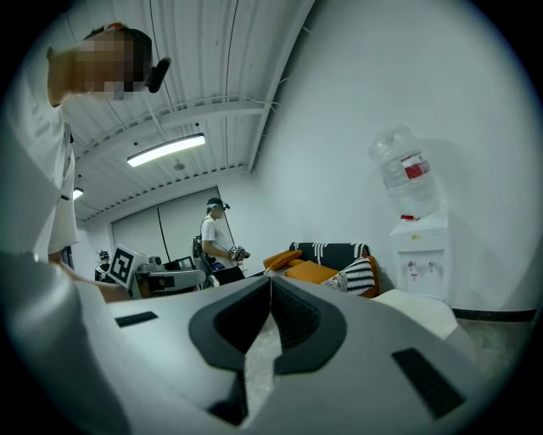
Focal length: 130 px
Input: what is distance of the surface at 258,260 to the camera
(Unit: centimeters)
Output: around 312.1 centimeters
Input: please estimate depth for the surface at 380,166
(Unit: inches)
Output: around 21.7 inches
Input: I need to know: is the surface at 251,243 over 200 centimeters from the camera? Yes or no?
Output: yes
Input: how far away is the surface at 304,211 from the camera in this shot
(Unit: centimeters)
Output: around 182.8 centimeters
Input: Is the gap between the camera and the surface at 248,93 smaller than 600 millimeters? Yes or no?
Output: no
